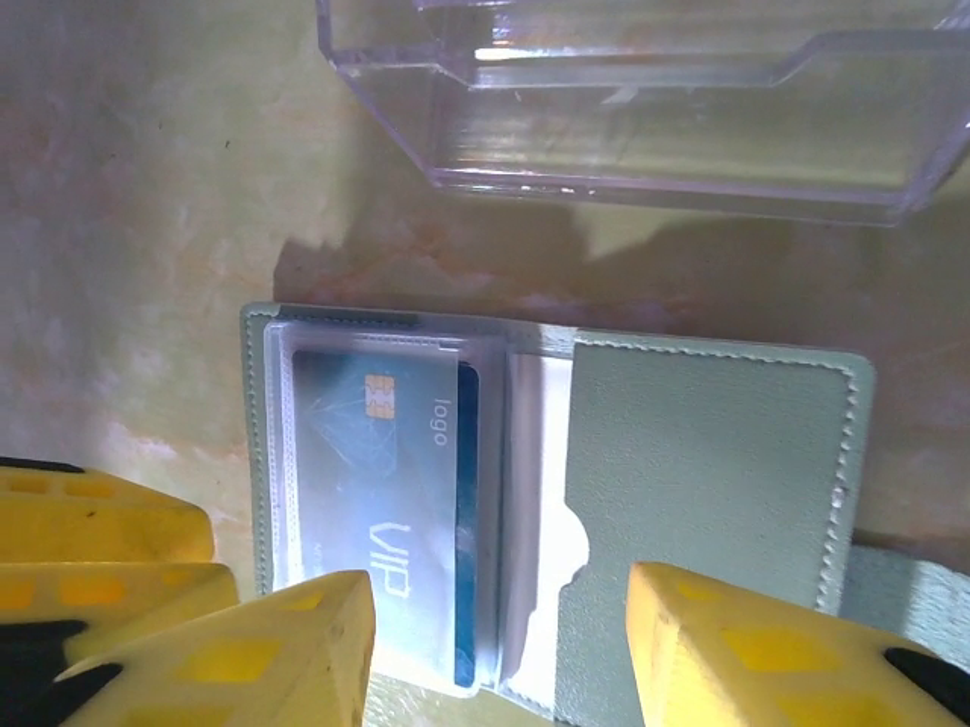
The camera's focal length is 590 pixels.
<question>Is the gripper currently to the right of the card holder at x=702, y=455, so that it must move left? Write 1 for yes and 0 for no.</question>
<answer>0</answer>
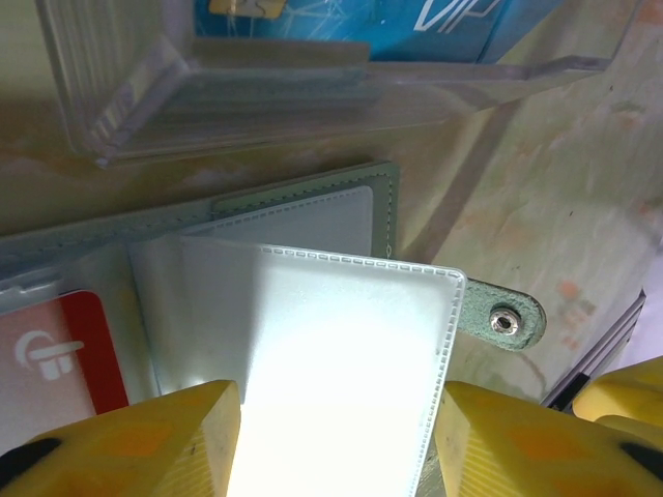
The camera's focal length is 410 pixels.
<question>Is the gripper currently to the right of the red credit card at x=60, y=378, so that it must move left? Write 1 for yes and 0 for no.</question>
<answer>1</answer>
